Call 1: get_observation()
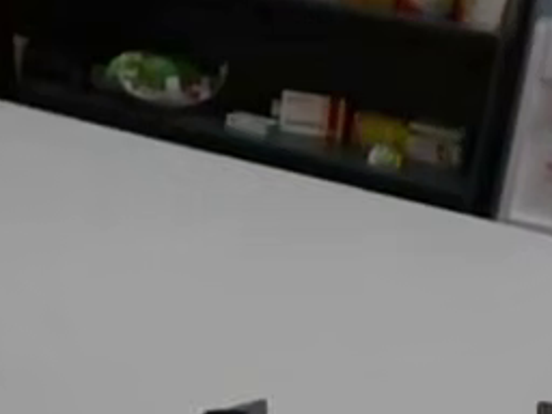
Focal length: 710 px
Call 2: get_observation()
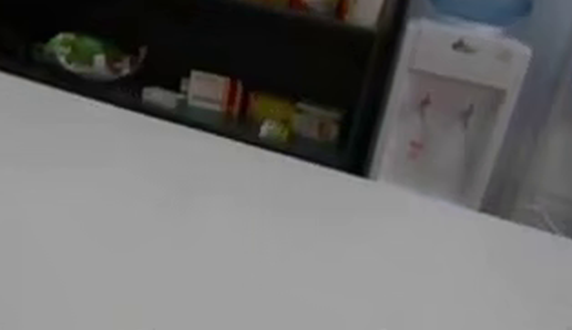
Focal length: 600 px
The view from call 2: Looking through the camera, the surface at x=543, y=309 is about 49 centimeters away.
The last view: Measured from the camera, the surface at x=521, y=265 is 56 centimeters away.
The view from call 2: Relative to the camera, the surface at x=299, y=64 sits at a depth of 200 centimeters.
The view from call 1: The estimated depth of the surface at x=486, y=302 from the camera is 51 centimeters.
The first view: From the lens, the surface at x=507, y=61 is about 182 centimeters away.
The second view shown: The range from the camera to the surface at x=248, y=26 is 201 centimeters.
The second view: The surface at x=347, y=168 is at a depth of 180 centimeters.
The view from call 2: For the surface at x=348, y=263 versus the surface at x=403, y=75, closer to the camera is the surface at x=348, y=263.
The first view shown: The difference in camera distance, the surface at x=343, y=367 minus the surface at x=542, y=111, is -106 centimeters.
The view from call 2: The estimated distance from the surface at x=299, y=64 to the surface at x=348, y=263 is 156 centimeters.
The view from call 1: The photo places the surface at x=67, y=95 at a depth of 217 centimeters.
